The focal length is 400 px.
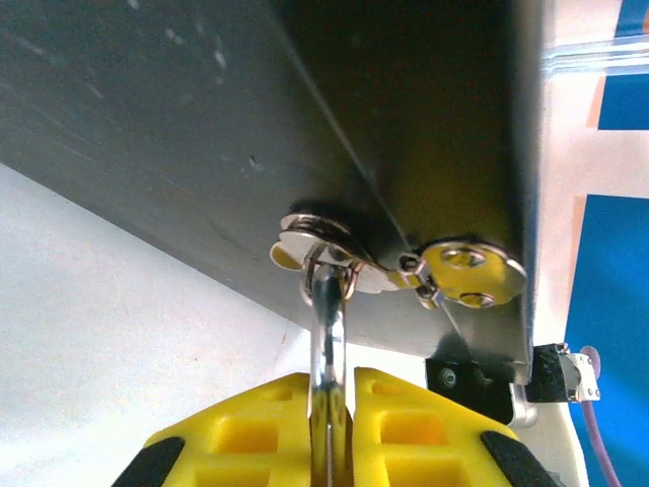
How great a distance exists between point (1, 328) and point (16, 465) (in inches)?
1.36

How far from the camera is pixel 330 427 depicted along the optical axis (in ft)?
0.201

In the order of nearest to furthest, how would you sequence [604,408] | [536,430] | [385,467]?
[385,467] → [536,430] → [604,408]

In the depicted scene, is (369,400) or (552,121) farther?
(552,121)

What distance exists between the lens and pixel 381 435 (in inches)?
2.52

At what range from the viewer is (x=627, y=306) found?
55.4 centimetres

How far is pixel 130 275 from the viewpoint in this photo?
4.38 inches

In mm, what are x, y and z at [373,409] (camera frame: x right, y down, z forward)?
(9, 30, 71)

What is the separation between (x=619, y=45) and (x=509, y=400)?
711mm

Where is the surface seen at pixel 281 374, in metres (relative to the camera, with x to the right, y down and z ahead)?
(-0.020, 0.061, 0.184)

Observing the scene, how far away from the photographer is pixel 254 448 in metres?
0.069

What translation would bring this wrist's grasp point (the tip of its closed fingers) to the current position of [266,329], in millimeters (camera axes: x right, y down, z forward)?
(-26, 2, 75)

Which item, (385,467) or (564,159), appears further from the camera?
(564,159)

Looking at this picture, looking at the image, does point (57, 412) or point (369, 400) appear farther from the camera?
point (57, 412)

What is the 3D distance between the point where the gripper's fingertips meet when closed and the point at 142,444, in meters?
0.071

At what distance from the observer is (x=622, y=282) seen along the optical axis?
0.564 meters

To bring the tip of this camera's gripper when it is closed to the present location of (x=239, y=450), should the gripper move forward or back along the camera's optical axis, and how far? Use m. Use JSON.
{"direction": "back", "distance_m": 0.024}

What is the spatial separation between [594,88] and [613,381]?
46.3cm

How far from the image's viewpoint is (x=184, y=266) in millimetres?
127

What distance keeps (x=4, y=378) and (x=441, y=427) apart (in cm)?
9.4

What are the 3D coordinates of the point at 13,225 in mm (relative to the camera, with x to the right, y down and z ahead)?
(-68, -4, 86)

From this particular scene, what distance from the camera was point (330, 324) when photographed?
65mm

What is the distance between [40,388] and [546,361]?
186mm

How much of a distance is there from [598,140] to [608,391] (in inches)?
14.95

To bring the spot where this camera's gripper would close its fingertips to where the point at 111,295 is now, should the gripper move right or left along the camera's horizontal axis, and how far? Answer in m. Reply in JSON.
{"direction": "left", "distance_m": 0.060}

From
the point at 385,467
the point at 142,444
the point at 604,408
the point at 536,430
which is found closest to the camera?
the point at 385,467

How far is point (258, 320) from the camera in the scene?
0.163 metres
